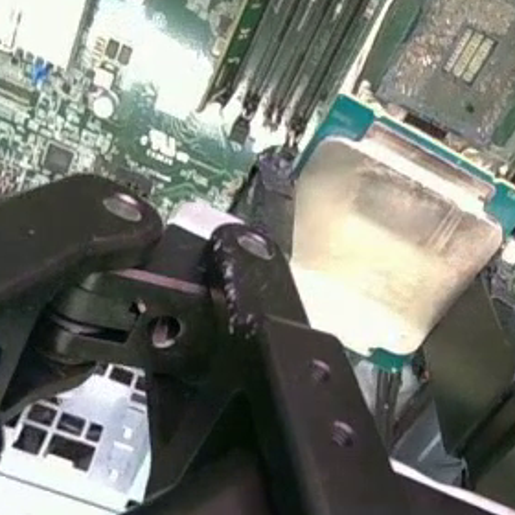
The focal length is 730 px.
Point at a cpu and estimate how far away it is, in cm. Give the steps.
Pixel: (394, 227)
Edges: (295, 180), (464, 287)
Size in pixels = √((464 − 295)² + (287 − 180)²) = 200 px
True size ≈ 4.2 cm
Distance = focal length × true size ÷ size in pixels = 730 × 4.2 ÷ 200 = 15.3 cm
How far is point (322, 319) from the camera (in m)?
0.155
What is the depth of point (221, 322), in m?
0.100
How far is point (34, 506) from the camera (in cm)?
31.0
